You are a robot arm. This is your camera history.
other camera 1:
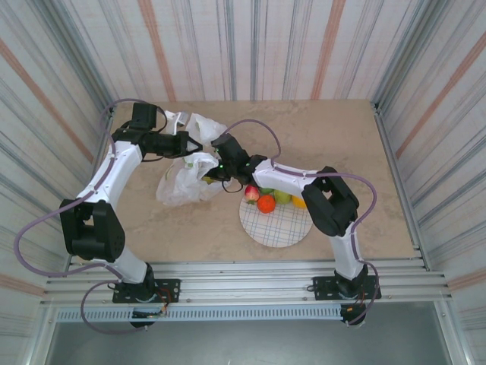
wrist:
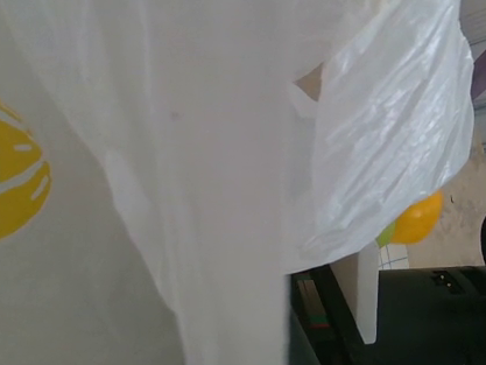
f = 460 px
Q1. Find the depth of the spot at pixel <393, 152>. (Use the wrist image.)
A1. about 10cm

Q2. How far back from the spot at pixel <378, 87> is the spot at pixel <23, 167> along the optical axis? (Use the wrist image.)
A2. about 17cm

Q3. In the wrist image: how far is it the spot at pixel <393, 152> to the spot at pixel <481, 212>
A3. about 65cm

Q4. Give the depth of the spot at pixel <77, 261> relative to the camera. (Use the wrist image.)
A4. about 28cm

